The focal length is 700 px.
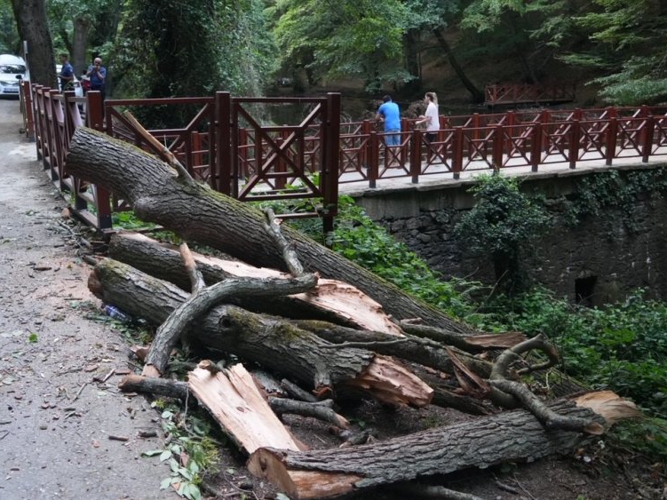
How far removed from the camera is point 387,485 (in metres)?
3.63

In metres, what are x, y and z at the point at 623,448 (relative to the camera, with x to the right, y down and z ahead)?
(1.98, 1.36, 4.90)

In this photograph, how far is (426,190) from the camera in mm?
11837

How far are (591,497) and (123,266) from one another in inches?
143

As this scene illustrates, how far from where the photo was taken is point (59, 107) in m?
8.44

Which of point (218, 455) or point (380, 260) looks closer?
point (218, 455)

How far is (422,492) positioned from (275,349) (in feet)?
4.46

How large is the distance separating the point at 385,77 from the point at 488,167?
1429 centimetres

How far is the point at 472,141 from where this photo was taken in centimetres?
1266

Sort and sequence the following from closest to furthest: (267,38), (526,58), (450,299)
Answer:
(450,299), (267,38), (526,58)

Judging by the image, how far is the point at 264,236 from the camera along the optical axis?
610 centimetres

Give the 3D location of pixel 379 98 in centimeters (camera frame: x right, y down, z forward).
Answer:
(194, -640, 2973)

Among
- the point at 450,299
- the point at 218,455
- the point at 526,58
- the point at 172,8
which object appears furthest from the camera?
the point at 526,58

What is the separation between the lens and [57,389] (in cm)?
413

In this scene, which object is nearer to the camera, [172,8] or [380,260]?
[380,260]

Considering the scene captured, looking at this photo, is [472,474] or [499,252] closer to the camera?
[472,474]

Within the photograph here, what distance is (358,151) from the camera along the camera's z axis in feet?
38.3

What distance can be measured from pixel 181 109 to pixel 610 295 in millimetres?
9394

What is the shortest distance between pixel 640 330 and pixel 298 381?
564 cm

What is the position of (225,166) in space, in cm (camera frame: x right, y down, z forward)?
(-121, -93, 780)

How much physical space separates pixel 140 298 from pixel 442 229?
7.77m

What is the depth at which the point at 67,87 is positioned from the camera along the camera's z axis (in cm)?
1961

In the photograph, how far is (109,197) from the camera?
723 centimetres
